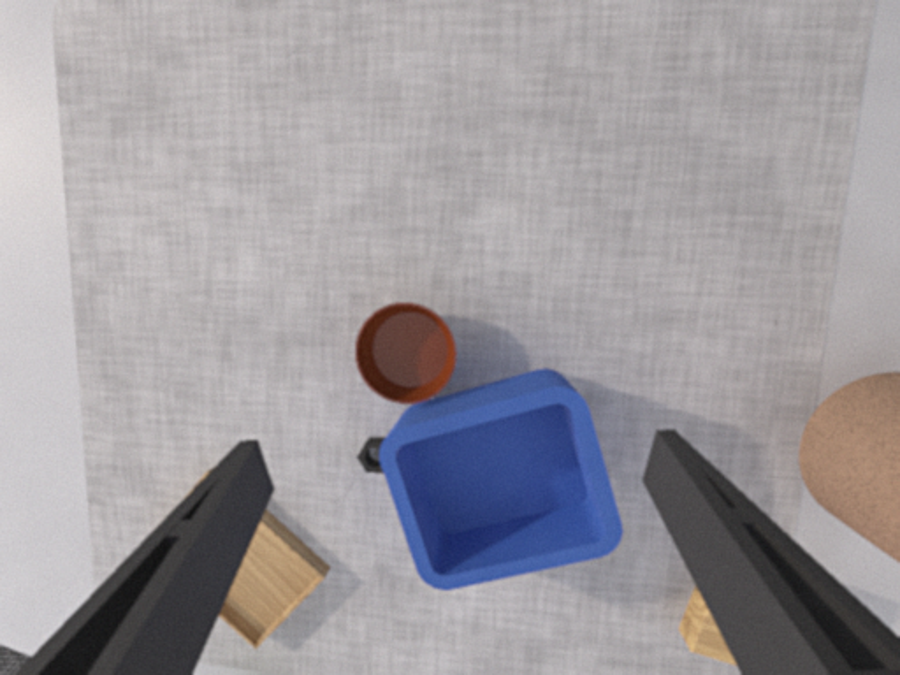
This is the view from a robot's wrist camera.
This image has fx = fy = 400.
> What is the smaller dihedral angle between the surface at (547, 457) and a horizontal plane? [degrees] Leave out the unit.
0
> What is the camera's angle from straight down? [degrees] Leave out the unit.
9
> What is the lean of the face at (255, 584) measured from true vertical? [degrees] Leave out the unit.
90
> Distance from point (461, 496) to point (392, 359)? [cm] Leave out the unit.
9.2
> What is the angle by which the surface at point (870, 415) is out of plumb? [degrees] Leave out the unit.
2
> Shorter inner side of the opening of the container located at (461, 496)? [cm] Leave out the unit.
7.3
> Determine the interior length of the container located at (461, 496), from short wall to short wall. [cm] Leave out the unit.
9.0
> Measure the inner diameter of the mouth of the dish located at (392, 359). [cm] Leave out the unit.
5.5
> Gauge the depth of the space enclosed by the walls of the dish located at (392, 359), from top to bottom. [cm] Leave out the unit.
1.5
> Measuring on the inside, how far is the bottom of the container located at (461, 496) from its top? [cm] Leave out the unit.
3.7
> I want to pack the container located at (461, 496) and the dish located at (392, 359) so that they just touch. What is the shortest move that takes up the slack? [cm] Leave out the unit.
0.4
